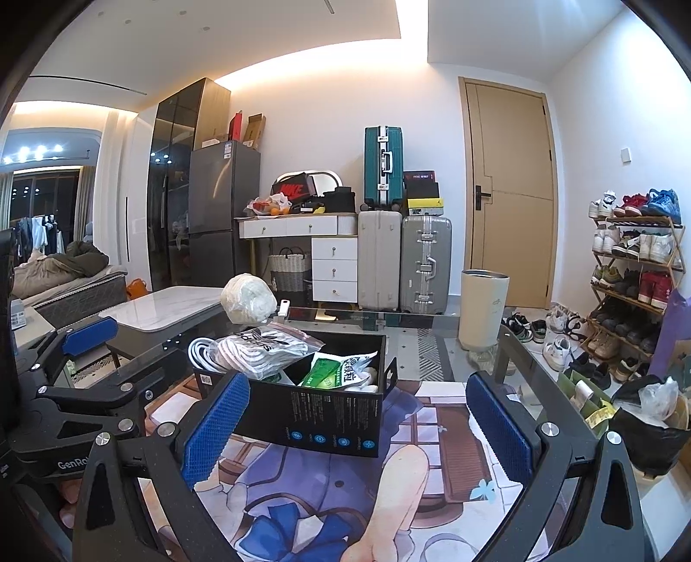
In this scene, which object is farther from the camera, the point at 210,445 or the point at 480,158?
the point at 480,158

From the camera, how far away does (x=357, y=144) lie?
2018 mm

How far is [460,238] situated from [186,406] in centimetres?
220.8

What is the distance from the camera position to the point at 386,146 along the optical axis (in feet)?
5.281

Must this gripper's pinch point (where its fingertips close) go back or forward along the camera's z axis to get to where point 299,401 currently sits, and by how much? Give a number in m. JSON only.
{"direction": "forward", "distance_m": 0.068}

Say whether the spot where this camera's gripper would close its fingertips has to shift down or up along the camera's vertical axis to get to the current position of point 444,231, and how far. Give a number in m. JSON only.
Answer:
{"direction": "up", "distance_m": 0.484}

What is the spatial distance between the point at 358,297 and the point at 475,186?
1348mm

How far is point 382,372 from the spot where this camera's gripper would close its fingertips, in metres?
0.099

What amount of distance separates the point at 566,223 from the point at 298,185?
2.389 meters

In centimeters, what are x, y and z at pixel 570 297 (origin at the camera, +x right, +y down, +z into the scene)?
(180.8, -1.7, 172.9)

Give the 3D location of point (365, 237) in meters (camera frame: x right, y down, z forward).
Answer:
(0.048, -0.421, 1.771)

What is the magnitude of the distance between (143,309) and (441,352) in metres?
1.155

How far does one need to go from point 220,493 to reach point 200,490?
0.020 m

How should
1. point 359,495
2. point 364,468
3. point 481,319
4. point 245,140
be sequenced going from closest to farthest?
point 359,495 → point 364,468 → point 481,319 → point 245,140

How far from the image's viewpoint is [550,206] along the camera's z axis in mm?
1812

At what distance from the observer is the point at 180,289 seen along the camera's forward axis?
1.199 m

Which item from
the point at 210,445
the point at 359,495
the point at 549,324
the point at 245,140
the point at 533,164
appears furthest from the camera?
the point at 245,140

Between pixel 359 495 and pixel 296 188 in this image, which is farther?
pixel 296 188

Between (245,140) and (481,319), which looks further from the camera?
(245,140)

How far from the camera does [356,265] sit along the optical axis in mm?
1845

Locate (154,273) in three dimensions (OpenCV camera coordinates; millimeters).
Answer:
(-2264, -287, 2310)

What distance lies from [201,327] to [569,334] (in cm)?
201.1

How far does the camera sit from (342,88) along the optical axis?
1.877m

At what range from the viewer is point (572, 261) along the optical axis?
1.697 metres

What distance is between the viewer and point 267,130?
2111mm

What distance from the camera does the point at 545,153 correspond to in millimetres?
1680

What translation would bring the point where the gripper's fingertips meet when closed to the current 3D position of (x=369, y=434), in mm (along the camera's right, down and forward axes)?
(9, 74, 69)
